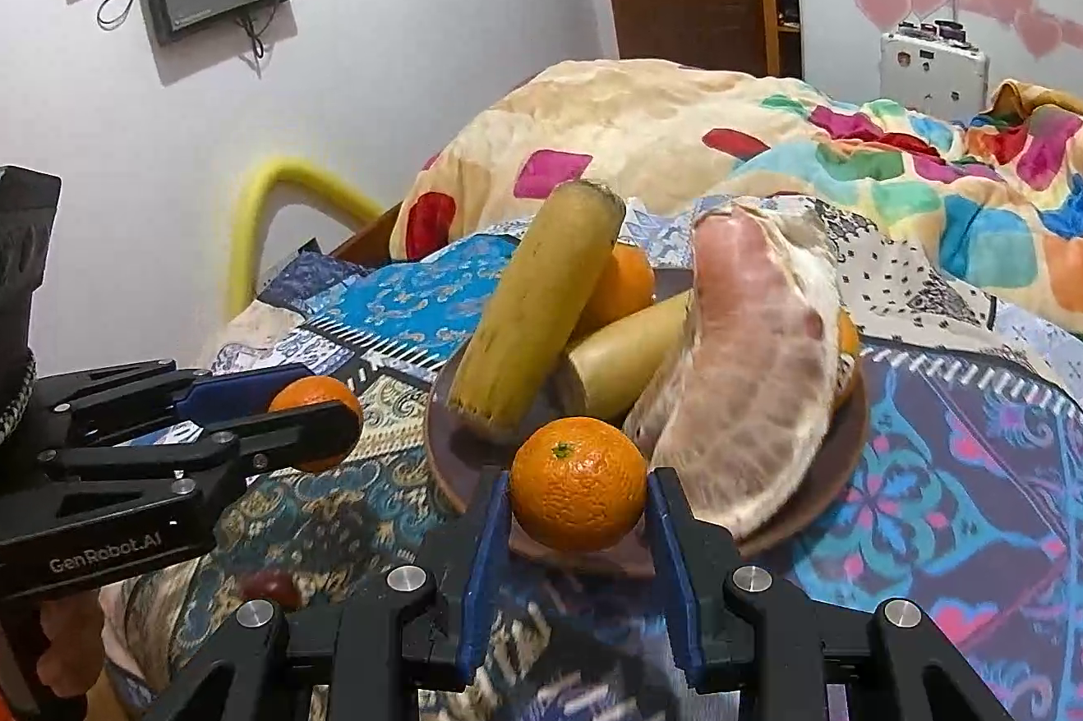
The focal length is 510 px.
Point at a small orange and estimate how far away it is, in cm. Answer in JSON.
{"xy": [576, 475], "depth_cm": 10.7}
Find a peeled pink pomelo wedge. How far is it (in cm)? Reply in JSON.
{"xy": [735, 407], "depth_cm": 15.1}
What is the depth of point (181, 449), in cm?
10.4
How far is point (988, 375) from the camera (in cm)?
19.3
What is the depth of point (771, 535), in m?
0.144
